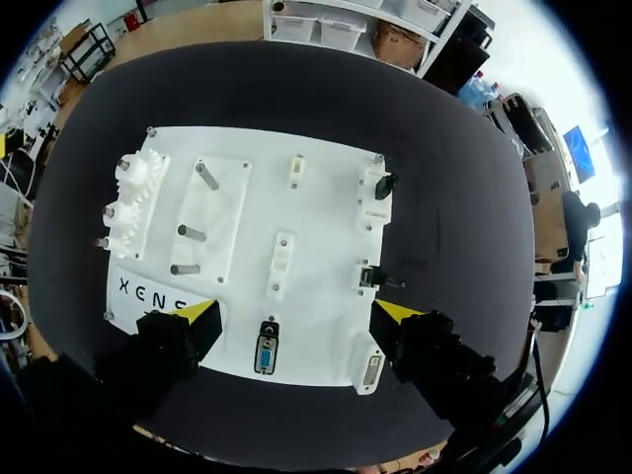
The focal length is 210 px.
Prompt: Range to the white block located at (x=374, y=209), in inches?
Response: The white block located at (x=374, y=209) sits about 7.1 inches away.

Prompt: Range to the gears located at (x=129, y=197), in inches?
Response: The gears located at (x=129, y=197) sits about 6.2 inches away.

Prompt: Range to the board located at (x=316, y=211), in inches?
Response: The board located at (x=316, y=211) sits about 7.7 inches away.

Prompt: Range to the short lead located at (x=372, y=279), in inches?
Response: The short lead located at (x=372, y=279) sits about 6.0 inches away.

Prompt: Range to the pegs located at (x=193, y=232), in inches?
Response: The pegs located at (x=193, y=232) sits about 5.8 inches away.

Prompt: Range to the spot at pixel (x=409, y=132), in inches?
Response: The spot at pixel (x=409, y=132) sits about 9.3 inches away.

